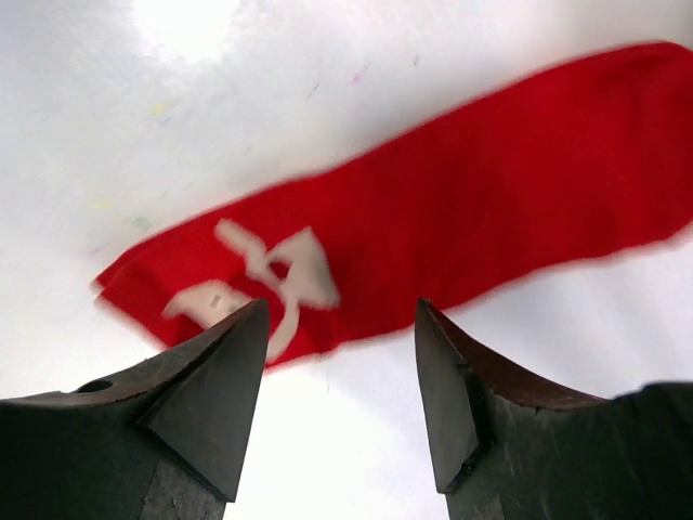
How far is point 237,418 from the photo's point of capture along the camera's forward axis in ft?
0.37

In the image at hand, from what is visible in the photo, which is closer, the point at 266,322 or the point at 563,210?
the point at 266,322

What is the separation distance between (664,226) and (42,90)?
9.67 inches

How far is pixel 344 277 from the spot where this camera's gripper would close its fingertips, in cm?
4.2

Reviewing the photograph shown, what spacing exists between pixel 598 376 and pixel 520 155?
0.447 ft

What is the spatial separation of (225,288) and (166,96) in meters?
0.08

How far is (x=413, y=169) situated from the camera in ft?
0.54

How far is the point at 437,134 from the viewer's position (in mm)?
157

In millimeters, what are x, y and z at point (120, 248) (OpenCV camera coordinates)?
(-105, -4, 190)

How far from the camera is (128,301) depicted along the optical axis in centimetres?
19.4

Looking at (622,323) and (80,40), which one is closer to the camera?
(80,40)

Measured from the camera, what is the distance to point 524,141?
0.16 metres

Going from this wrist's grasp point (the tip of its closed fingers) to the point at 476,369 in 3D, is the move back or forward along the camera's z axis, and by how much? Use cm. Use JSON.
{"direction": "back", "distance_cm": 6.3}

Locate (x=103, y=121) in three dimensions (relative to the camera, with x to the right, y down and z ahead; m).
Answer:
(-0.095, -0.051, 0.159)

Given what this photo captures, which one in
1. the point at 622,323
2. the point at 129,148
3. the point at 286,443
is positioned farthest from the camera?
the point at 286,443

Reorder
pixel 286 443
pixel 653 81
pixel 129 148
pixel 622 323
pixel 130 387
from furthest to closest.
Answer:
pixel 286 443 → pixel 622 323 → pixel 129 148 → pixel 653 81 → pixel 130 387

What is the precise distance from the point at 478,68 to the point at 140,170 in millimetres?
134

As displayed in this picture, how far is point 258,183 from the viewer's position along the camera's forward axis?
171mm

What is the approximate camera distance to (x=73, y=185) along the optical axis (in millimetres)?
174

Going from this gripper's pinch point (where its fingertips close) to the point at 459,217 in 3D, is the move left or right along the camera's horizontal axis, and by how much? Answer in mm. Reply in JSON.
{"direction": "right", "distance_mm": 48}

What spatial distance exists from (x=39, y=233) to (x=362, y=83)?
15.6 cm

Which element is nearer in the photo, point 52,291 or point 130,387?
point 130,387

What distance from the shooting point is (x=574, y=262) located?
18.5 centimetres

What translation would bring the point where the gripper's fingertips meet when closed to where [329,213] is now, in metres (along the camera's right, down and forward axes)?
(-0.005, -0.036, 0.025)

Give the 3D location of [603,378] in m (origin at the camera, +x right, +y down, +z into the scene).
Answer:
(0.131, 0.064, 0.223)

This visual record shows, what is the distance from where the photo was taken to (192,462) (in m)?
0.08

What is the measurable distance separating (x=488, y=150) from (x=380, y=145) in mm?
40
